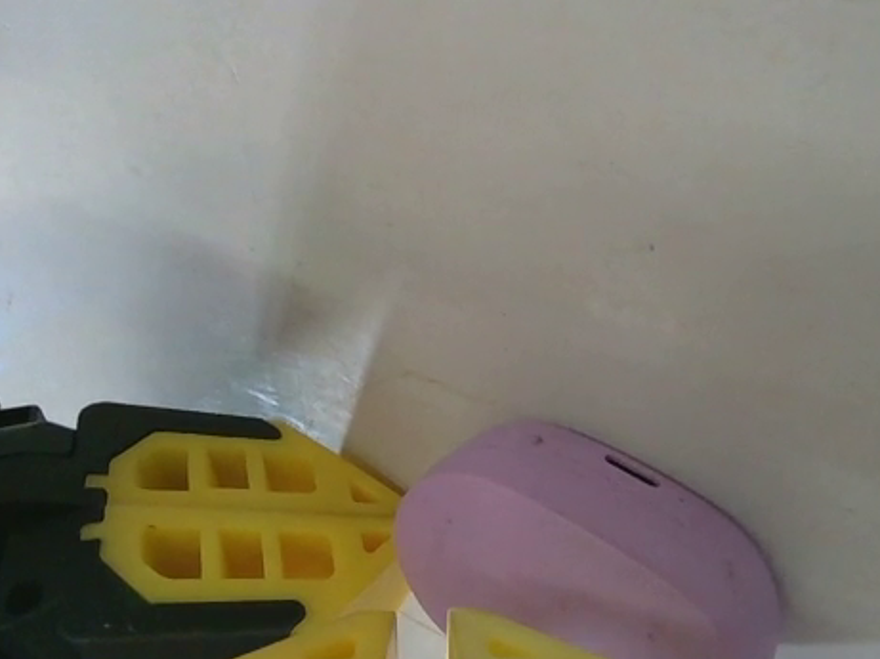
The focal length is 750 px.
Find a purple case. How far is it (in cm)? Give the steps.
Pixel: (588, 560)
Opposite edges: (403, 499), (784, 605)
Span in the image = √((784 - 403)² + (605 - 499)²) = 395 px
Real span ≈ 5.9 cm
Distance from the camera = focal length × real span / span in the image = 750 × 5.9 / 395 = 11.2 cm
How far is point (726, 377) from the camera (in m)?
0.10
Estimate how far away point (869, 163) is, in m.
0.08
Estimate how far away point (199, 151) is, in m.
0.15
